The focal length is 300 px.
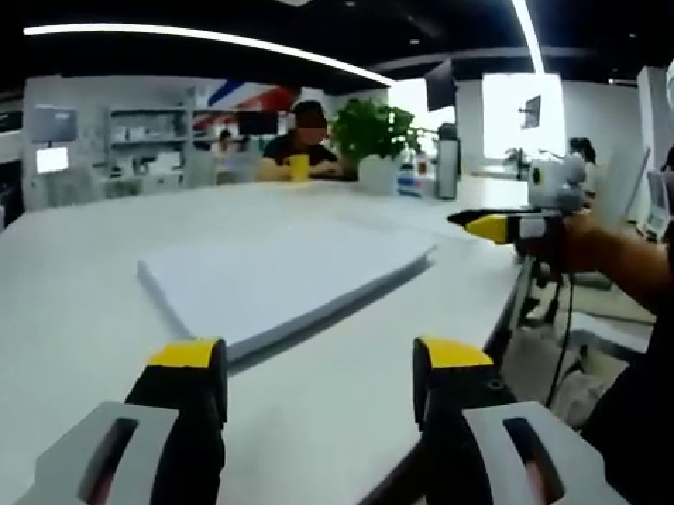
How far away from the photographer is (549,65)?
139.66 inches

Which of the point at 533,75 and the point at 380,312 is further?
the point at 533,75

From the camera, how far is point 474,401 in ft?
0.243

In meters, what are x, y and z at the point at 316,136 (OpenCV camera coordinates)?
(-0.099, -0.584, 1.419)

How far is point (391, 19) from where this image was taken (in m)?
3.151

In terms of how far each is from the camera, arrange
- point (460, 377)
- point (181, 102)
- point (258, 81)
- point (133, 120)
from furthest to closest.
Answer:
point (258, 81)
point (181, 102)
point (133, 120)
point (460, 377)

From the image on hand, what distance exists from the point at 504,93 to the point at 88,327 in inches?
247.46

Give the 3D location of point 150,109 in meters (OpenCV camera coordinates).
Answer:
(-3.235, -2.408, 3.980)

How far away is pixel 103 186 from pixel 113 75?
3224 mm

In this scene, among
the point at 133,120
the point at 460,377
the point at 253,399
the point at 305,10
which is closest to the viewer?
the point at 460,377

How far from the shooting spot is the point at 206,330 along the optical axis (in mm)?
184

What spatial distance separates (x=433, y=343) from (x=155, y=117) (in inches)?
222.17

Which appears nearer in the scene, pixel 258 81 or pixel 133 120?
pixel 133 120

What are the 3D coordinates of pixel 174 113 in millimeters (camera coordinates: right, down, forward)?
(-2922, -2439, 4346)

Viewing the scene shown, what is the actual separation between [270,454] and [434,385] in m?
0.088

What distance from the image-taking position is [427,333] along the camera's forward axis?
220 mm

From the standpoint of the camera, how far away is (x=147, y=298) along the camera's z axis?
0.251 meters

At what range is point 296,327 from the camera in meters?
0.216

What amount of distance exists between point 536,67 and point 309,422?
5.977 meters

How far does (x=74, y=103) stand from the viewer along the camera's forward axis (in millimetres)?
2954

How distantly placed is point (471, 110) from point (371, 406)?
20.226 feet

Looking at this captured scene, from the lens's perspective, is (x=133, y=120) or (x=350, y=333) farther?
(x=133, y=120)

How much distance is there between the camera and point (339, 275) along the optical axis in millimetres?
284
